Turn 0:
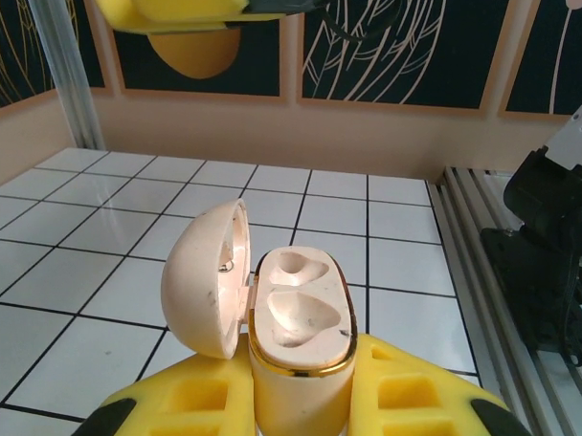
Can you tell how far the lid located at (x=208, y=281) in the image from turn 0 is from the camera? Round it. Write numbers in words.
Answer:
Seven centimetres
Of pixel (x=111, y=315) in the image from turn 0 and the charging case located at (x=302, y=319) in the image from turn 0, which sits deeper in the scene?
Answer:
Pixel (x=111, y=315) in the image from turn 0
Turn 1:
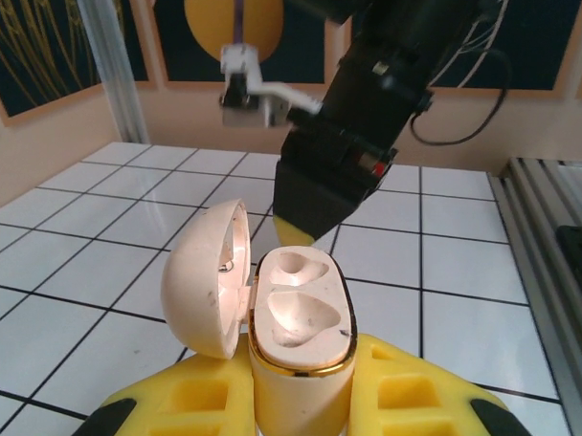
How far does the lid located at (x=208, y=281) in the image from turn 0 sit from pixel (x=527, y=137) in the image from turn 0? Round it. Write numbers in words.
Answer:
Seventy-five centimetres
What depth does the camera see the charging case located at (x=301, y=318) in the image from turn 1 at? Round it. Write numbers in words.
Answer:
Eight centimetres
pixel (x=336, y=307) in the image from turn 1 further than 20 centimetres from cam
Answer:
No
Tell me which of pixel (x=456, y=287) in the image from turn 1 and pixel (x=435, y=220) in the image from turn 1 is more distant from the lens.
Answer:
Pixel (x=435, y=220) in the image from turn 1
